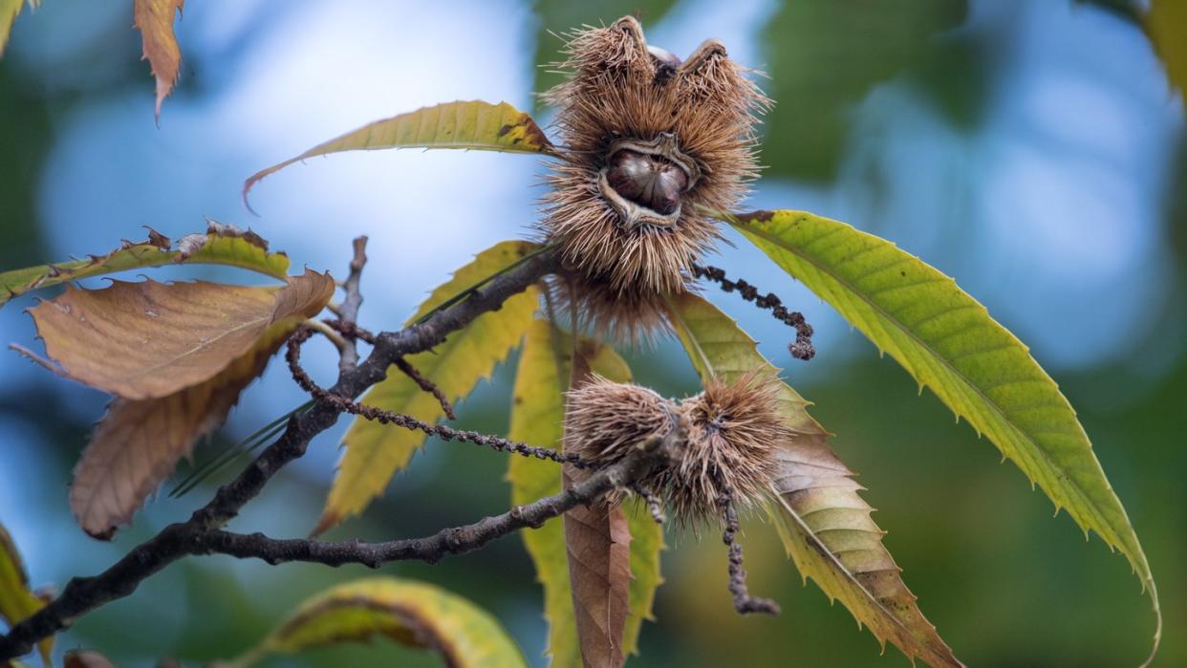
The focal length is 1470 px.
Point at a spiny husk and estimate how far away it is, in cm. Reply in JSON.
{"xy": [642, 114], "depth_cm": 43.5}
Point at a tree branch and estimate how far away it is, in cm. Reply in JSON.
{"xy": [447, 536], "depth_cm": 38.2}
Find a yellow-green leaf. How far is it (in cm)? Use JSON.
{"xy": [953, 361], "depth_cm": 41.6}
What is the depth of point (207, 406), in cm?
43.8
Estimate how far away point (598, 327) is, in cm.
46.5
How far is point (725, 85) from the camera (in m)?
0.445
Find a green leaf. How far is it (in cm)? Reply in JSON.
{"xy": [436, 133], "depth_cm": 42.1}
